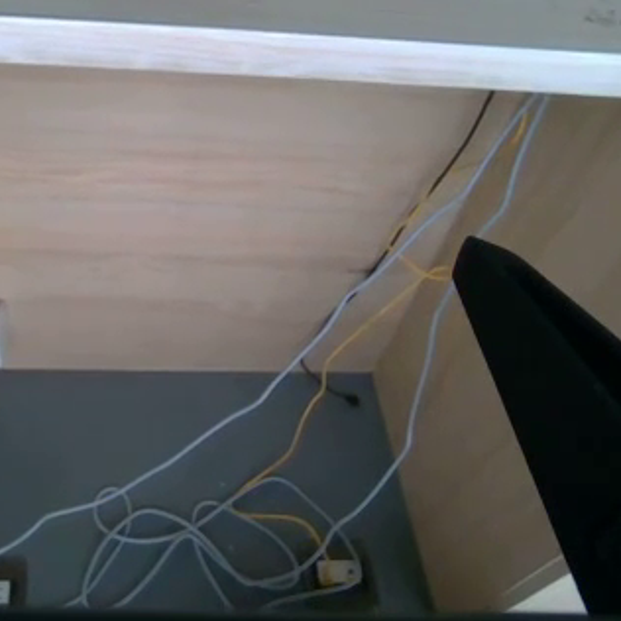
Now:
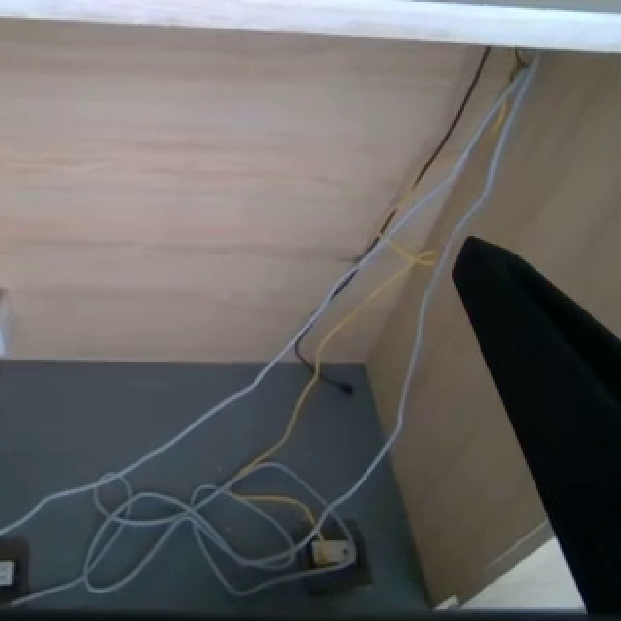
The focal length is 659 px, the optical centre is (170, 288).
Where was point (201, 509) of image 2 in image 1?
[202, 527]
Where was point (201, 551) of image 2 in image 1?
[203, 570]
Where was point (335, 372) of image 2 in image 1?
[340, 382]
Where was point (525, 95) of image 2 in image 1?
[545, 110]
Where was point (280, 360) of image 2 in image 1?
[287, 373]
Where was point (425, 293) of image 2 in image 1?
[437, 308]
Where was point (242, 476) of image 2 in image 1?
[245, 492]
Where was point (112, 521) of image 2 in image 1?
[112, 539]
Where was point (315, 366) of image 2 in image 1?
[321, 378]
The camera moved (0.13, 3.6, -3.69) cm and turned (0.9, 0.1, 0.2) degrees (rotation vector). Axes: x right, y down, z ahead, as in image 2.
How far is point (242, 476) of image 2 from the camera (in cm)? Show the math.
Same point in image 1: (245, 492)
Lens distortion: small
Corrected for the turn = (245, 492) rotated by (-0.9, -0.1, -0.2) degrees = (245, 503)
Shift in y = 503 - 476 = 27 px
Pixels from centre = 503 - 288 = 215 px
Depth = (focal length * move down - pixels from centre * move ahead) / shift = (659 * 3.6 - 215 * (-3.69)) / 27 = (2372.4 - (-793.35)) / 27 = 3165.75 / 27 = 117.2 cm
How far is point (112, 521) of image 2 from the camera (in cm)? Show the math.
Same point in image 1: (112, 539)
Lens distortion: small
Corrected for the turn = (112, 539) rotated by (-0.9, -0.1, -0.2) degrees = (111, 551)
Shift in y = 551 - 521 = 30 px
Pixels from centre = 551 - 288 = 263 px
Depth = (focal length * move down - pixels from centre * move ahead) / shift = (659 * 3.6 - 263 * (-3.69)) / 30 = (2372.4 - (-970.47)) / 30 = 3342.87 / 30 = 111.4 cm
